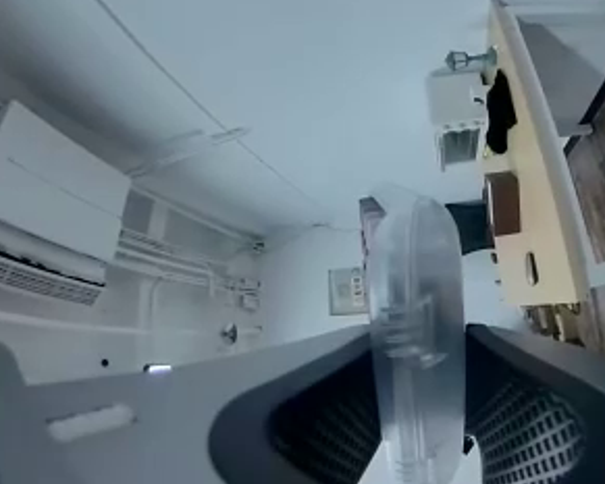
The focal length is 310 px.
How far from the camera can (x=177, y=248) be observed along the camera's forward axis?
2.854 m

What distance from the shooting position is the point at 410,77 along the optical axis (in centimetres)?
124.3

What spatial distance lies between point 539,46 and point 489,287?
239.1cm

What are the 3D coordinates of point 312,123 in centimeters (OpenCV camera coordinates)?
(3.1, -64.1, 170.2)

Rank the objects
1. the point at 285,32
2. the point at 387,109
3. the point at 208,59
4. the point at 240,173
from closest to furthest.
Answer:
1. the point at 285,32
2. the point at 208,59
3. the point at 387,109
4. the point at 240,173

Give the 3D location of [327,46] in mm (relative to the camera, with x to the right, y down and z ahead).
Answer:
(52, -777, 1152)

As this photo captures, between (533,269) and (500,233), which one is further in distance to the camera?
(500,233)

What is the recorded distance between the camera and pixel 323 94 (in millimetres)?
1452

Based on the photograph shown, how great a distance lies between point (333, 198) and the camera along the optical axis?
273.8 centimetres

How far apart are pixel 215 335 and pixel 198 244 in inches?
34.23

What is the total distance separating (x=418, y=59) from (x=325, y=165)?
3.669 feet

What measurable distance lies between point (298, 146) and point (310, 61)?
0.733 m

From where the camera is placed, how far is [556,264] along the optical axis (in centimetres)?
61.4

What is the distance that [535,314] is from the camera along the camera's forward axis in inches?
91.07

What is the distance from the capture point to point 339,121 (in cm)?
165.3

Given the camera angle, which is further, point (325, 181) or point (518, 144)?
point (325, 181)

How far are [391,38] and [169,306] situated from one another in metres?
2.625

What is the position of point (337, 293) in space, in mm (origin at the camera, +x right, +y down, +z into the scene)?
(343, 533, 3323)

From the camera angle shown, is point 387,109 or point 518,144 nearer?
point 518,144

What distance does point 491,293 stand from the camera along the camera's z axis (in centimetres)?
268.5

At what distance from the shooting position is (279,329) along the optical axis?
11.646ft

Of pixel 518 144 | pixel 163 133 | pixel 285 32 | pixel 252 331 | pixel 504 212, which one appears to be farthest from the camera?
pixel 252 331

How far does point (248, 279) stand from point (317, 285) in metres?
0.740
